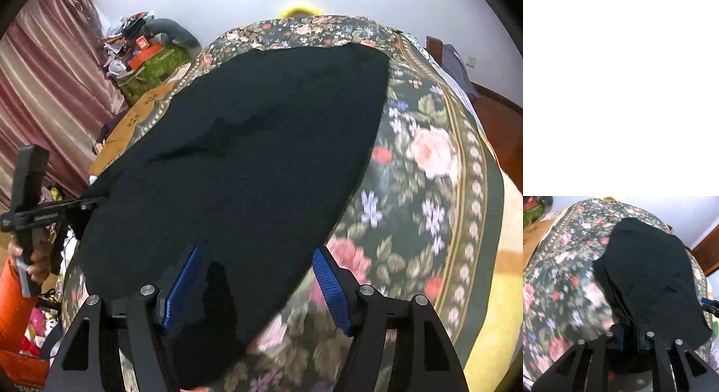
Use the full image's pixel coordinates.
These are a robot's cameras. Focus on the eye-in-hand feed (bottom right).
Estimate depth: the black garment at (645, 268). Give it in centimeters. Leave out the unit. 17.8
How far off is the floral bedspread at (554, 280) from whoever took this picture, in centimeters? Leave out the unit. 17.5
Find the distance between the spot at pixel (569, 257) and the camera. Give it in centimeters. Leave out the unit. 18.2
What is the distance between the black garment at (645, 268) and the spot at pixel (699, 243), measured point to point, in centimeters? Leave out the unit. 246.0
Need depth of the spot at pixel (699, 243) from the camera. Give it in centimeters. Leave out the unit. 135.7
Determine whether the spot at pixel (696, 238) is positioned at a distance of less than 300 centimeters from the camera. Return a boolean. True
